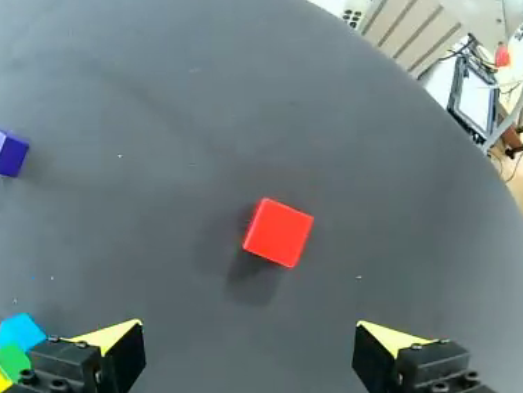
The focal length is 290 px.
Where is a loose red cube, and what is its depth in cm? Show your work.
Pixel: (277, 230)
Endpoints: (267, 261), (288, 206)
Span in pixels = √((288 − 267)² + (261 − 206)²) = 59 px
Physical span ≈ 3.1 cm
Depth = focal length × physical span / span in pixels = 290 × 3.1 / 59 = 15.2 cm
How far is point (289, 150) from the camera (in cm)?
18.8
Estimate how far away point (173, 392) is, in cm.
18.2
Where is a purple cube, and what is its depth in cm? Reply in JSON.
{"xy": [0, 151], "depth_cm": 15.3}
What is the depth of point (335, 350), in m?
0.185
